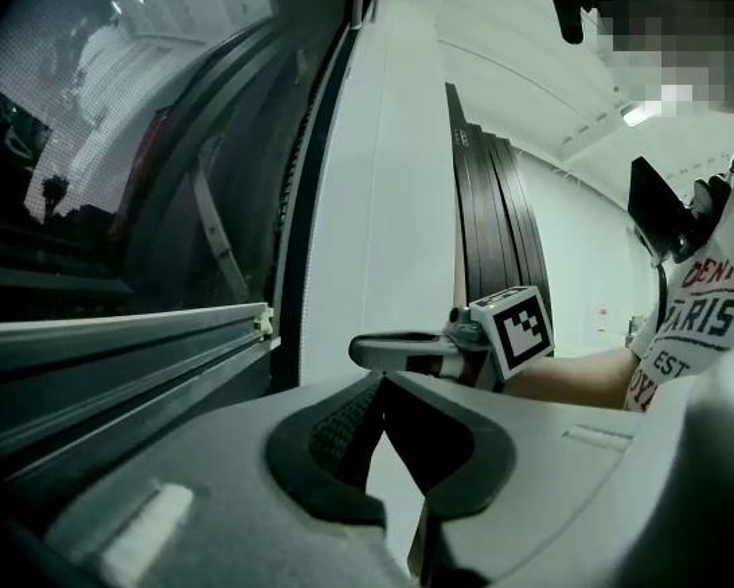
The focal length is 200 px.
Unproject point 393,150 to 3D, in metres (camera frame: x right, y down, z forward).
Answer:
(0.047, -0.268, 0.321)

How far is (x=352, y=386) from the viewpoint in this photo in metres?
0.095

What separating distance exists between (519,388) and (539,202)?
225.2 centimetres

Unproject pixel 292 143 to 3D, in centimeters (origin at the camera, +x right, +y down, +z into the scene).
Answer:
(-11.1, -21.5, 23.9)

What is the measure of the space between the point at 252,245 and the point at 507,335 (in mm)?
271

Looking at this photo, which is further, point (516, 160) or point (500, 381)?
point (516, 160)

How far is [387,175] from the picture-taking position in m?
0.321

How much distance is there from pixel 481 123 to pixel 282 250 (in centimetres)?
215.2

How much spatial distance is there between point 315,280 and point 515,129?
235.4 cm

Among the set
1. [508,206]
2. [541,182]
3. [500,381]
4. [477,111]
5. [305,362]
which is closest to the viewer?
[500,381]

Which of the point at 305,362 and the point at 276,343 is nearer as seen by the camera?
the point at 276,343

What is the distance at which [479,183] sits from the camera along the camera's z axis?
1.618 ft

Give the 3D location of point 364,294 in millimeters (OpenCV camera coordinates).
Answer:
(-3, 0, 318)

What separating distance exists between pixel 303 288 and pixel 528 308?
268 millimetres

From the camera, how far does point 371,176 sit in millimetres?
318

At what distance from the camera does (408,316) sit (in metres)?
0.323

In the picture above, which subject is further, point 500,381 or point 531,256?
point 531,256

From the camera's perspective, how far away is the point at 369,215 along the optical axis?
318 millimetres

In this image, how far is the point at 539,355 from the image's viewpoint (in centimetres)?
14.5

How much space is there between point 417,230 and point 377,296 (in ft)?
0.431

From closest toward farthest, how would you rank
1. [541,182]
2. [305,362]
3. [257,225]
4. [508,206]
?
[257,225] < [305,362] < [508,206] < [541,182]

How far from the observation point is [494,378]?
0.502 feet

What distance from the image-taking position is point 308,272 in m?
0.295
